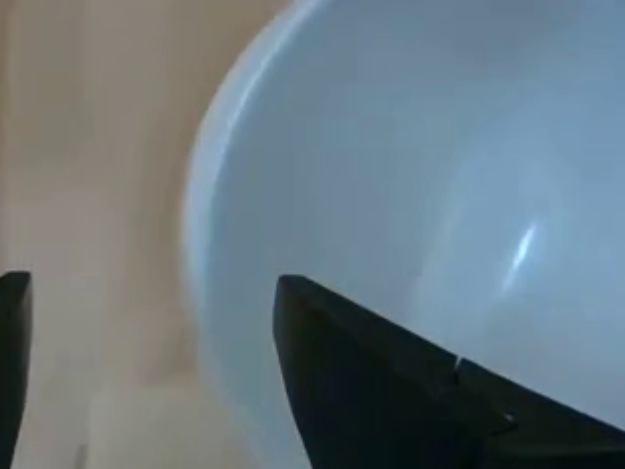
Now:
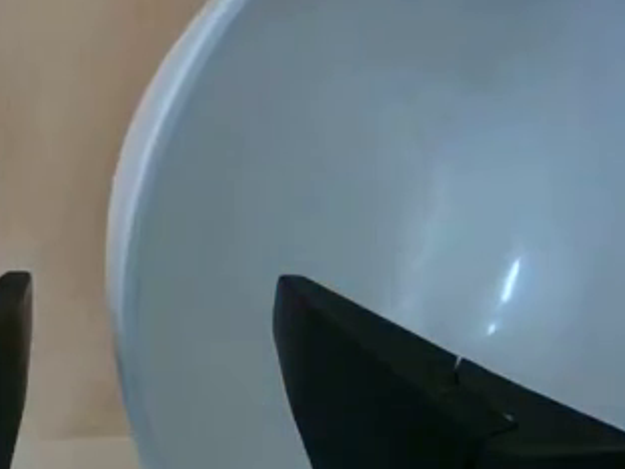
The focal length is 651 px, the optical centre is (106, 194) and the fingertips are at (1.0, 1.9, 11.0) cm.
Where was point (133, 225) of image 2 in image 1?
[205, 217]
